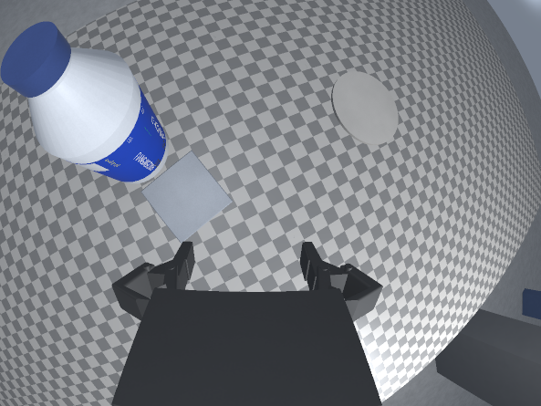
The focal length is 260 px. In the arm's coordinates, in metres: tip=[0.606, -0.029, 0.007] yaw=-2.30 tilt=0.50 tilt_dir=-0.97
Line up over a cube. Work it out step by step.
Cube: pixel (186, 196)
Going straight down, the gripper lands at: (238, 242)
Error right in the image ≈ -0.042 m
Error up in the image ≈ 0.038 m
Image right, in the arm's axes = (cos(yaw), sin(yaw)) = (cos(-2.30), sin(-2.30)) = (-0.666, -0.746)
Image up, in the arm's axes = (-sin(yaw), cos(yaw)) = (0.746, -0.666)
Move = error right * image right + error up * image up = -0.042 * (-0.666, -0.746) + 0.038 * (0.746, -0.666) = (0.056, 0.006) m
Target = tip + move = (0.606, -0.029) + (0.056, 0.006) = (0.662, -0.023) m
Distance to move = sqrt(0.056^2 + 0.006^2) = 0.056 m
Lined up before moving (within 0.02 m)? 0.056 >= 0.02, so no
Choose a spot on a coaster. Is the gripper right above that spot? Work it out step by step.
Coaster: pixel (364, 108)
Going straight down, the gripper lands at: (238, 242)
Error right in the image ≈ 0.139 m
Error up in the image ≈ 0.144 m
Image right, in the arm's axes = (cos(yaw), sin(yaw)) = (cos(-2.30), sin(-2.30)) = (-0.666, -0.746)
Image up, in the arm's axes = (-sin(yaw), cos(yaw)) = (0.746, -0.666)
Move = error right * image right + error up * image up = 0.139 * (-0.666, -0.746) + 0.144 * (0.746, -0.666) = (0.015, -0.200) m
Target = tip + move = (0.606, -0.029) + (0.015, -0.200) = (0.621, -0.229) m
Distance to move = sqrt(0.015^2 + (-0.200)^2) = 0.201 m
Lined up (within 0.02 m)? 0.201 >= 0.02, so no
